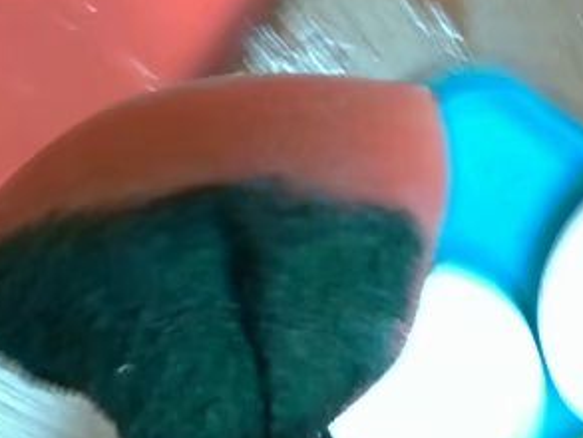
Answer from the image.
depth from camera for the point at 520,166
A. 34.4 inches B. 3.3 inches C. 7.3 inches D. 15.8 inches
D.
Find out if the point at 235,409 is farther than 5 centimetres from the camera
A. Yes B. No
A.
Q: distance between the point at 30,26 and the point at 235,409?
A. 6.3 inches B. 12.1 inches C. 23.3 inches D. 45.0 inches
B.
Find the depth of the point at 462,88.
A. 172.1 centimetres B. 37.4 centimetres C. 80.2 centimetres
B.
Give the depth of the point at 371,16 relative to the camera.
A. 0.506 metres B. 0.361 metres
B.
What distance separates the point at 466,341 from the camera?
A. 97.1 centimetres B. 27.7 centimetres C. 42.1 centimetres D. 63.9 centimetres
C.
